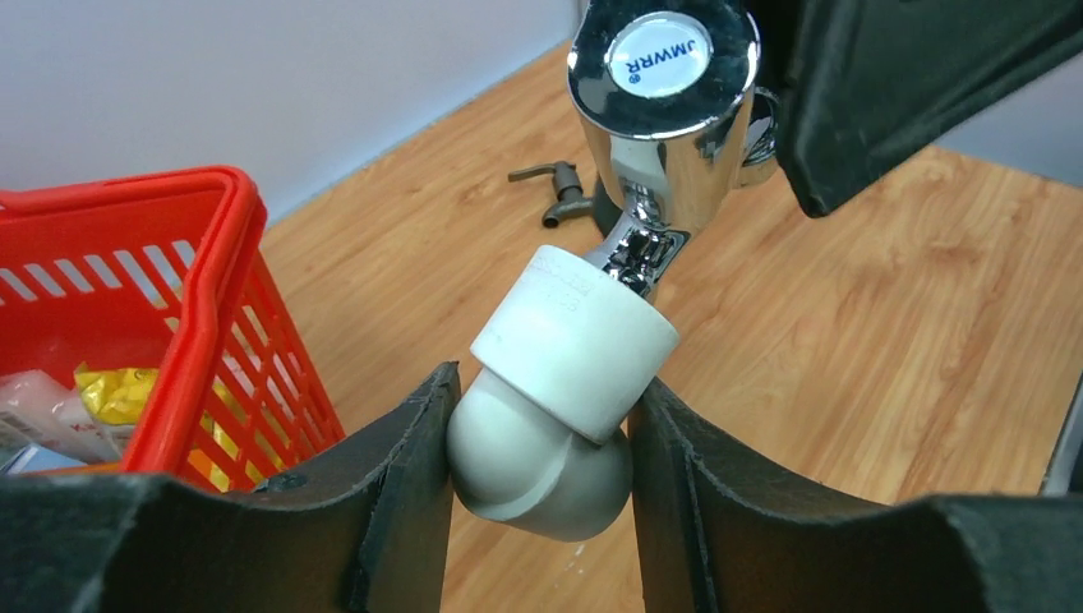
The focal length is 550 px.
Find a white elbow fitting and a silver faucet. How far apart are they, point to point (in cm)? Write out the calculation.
White elbow fitting: pixel (574, 345), depth: about 11.2 cm
Silver faucet: pixel (671, 101), depth: about 9.5 cm
Difference across the image: about 4.6 cm
Depth difference = 11.2 - 9.5 = 1.7 cm
Total distance = sqrt(difference across the image^2 + depth difference^2) = sqrt(4.6^2 + 1.7^2) = 4.9 cm
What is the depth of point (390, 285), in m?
0.546
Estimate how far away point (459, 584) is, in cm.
36.2
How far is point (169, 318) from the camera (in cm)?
32.7
